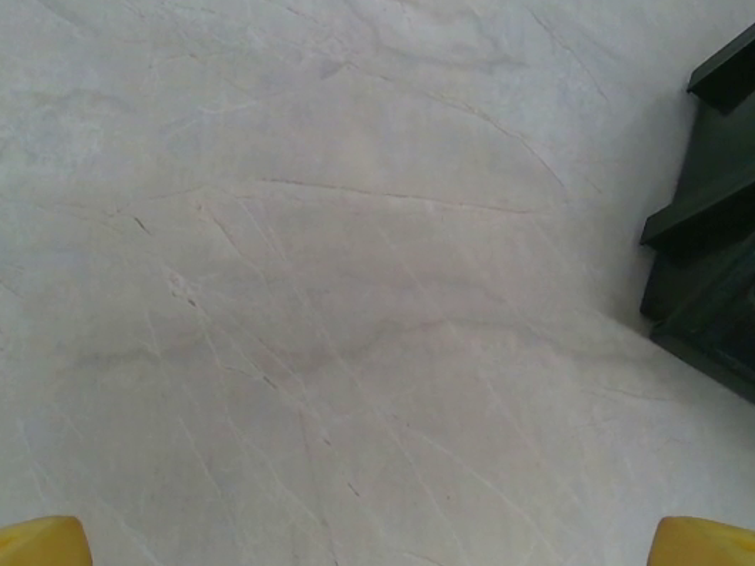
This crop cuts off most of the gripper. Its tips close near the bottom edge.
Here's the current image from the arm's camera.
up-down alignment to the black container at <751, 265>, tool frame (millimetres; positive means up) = 21
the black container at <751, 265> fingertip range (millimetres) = 141
